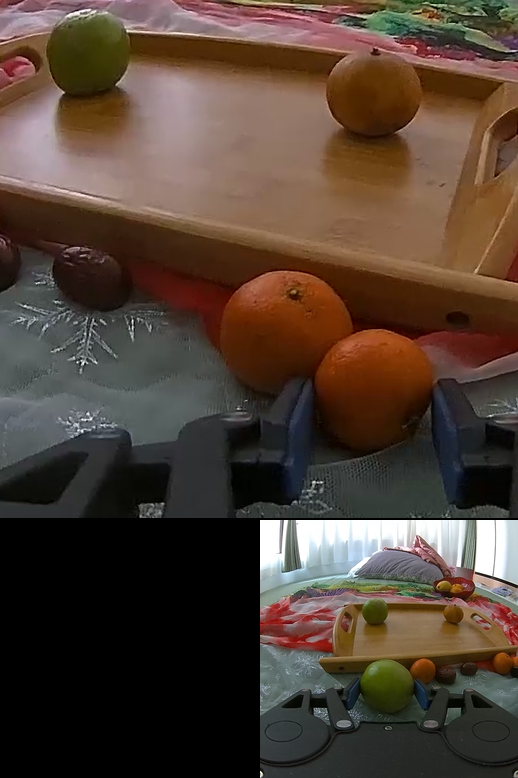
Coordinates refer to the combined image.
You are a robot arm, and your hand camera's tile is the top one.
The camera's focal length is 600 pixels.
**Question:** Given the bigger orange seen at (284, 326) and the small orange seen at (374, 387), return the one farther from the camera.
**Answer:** The bigger orange

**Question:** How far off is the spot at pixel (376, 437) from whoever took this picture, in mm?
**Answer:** 140 mm

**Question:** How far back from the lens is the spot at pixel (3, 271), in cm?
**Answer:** 22.3 cm

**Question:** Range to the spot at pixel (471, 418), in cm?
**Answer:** 10.5 cm

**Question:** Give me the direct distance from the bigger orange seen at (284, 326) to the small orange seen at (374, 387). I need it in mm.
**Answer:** 42 mm

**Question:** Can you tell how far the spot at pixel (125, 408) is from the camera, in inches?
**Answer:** 7.0 in

